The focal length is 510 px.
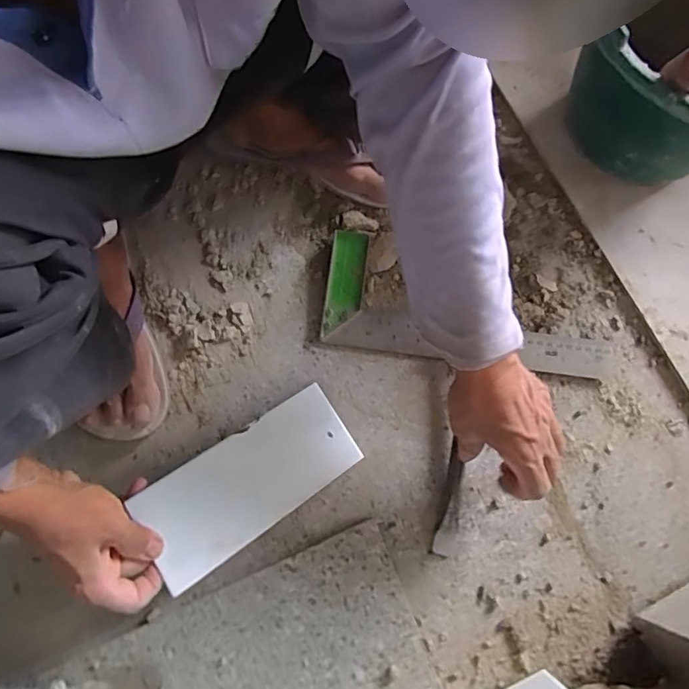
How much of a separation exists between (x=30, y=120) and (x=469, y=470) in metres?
0.448

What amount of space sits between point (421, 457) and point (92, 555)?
289 millimetres

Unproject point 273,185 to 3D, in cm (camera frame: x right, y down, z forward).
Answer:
(-8.4, -18.7, 57.6)

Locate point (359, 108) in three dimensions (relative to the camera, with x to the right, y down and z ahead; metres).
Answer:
(0.010, -0.164, 0.336)

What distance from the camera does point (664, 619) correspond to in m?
0.434

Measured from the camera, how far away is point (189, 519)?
0.449 metres

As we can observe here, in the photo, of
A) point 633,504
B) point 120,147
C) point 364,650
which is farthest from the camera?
point 633,504

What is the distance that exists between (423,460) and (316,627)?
6.73 inches

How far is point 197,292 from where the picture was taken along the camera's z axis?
0.541 meters

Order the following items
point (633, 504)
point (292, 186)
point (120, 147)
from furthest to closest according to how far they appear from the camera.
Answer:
point (292, 186) → point (633, 504) → point (120, 147)

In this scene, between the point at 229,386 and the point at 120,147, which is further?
the point at 229,386

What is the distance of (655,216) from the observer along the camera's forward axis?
0.569 metres

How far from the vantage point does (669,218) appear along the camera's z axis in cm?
57.2

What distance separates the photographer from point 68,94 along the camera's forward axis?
233 mm

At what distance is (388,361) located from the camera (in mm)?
530

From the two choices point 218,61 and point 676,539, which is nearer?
point 218,61

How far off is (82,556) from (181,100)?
32.1 cm

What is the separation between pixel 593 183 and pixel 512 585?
0.440 metres

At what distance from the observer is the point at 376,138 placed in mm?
340

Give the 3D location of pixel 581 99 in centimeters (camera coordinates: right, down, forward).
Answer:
(26.0, -27.0, 53.4)

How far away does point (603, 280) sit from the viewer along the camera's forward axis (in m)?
0.553

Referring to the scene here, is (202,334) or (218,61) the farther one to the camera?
(202,334)

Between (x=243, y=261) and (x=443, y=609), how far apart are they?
390 mm
